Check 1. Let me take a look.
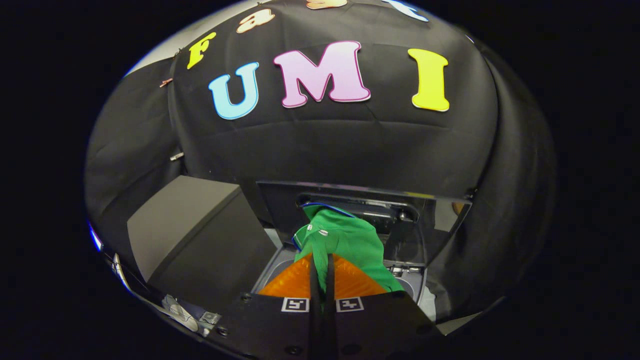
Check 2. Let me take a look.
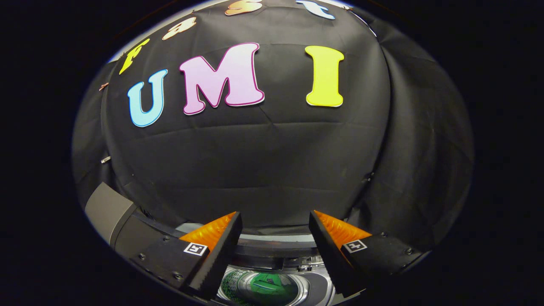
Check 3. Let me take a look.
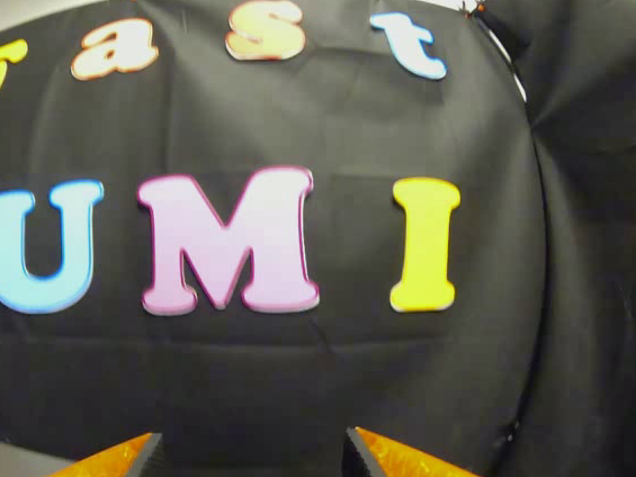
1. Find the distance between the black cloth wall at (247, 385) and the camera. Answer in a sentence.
The camera is 27.6 inches from the black cloth wall at (247, 385).
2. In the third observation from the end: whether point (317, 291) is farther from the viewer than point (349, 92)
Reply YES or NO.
NO
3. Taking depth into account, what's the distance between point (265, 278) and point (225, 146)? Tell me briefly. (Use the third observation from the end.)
Close to 32.9 inches.
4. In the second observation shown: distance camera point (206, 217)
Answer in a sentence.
Its depth is about 32.7 inches.
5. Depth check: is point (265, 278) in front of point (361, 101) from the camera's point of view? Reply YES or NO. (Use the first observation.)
YES
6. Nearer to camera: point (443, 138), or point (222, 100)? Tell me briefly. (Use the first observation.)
Point (443, 138), it seems.
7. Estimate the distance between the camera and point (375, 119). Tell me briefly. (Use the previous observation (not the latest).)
Estimated at 20.4 inches.
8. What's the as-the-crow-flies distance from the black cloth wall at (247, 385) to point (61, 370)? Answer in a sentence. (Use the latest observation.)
It comes to 17.6 inches.
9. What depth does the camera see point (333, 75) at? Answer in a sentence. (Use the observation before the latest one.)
The depth is 17.2 inches.
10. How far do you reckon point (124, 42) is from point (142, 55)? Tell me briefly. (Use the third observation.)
~3.7 inches
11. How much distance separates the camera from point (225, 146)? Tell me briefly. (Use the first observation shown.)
About 31.7 inches.
